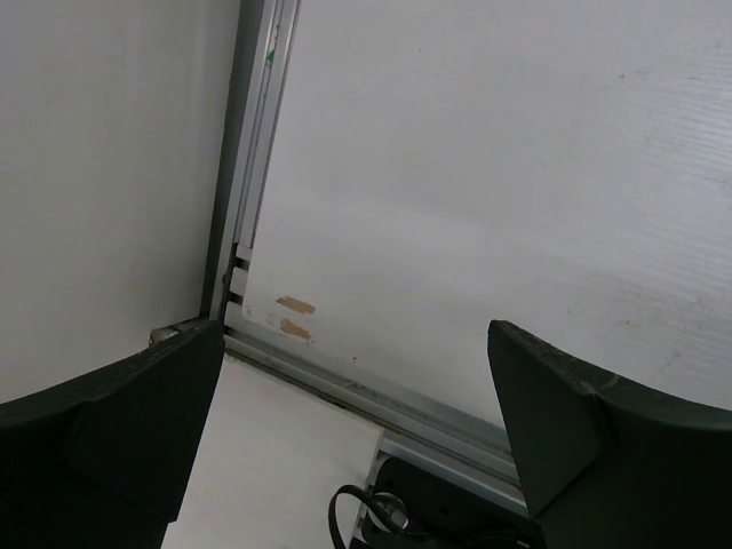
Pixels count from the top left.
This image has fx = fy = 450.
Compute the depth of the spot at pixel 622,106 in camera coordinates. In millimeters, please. 227 millimetres.
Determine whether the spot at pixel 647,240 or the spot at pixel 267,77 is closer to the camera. The spot at pixel 647,240.
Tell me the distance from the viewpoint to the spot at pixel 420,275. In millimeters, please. 282 millimetres.
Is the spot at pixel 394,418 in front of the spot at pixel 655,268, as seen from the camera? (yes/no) No.
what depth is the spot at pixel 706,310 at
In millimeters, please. 227 millimetres.
